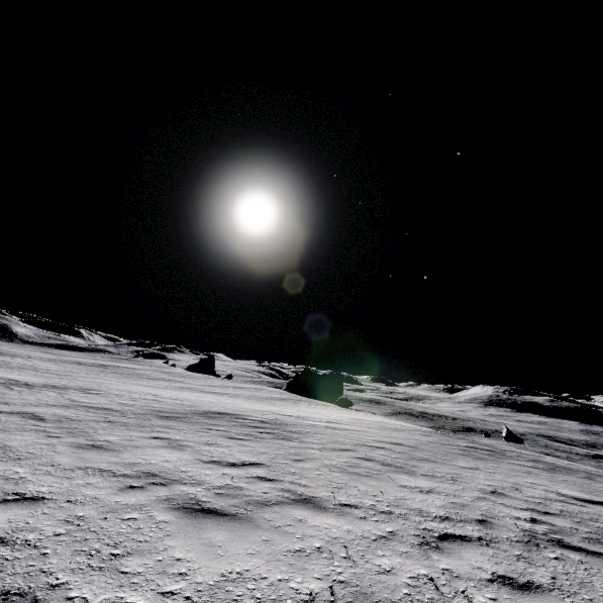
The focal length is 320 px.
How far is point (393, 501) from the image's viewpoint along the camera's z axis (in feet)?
19.4

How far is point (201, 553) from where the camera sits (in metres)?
3.47

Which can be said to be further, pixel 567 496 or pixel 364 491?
pixel 567 496

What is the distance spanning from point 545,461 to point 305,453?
648 inches

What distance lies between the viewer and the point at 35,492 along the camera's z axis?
176 inches

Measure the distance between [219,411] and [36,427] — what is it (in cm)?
939

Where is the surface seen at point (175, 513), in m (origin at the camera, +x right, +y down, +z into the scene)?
(-1.70, 2.89, 4.34)

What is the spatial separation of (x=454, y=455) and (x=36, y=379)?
97.6ft

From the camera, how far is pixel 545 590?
11.9ft

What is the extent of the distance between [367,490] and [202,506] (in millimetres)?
3315

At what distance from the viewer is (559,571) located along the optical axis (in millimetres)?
4119

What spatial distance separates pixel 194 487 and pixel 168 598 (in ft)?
9.17

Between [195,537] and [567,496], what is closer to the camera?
[195,537]

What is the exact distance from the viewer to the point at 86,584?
278cm

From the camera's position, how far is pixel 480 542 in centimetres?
461

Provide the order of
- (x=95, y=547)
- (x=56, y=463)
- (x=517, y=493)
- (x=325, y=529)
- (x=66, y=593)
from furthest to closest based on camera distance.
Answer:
(x=517, y=493) > (x=56, y=463) > (x=325, y=529) > (x=95, y=547) > (x=66, y=593)

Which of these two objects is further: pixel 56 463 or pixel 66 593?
pixel 56 463

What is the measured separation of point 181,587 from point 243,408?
59.4ft

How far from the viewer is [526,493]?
810cm

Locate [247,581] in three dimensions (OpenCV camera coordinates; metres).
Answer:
(-0.51, 2.72, 3.08)

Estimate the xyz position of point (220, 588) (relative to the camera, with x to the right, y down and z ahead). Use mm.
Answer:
(-737, 2651, 2936)

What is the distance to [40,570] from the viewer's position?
9.49ft

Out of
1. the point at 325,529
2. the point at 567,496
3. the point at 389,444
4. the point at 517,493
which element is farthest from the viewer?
the point at 389,444
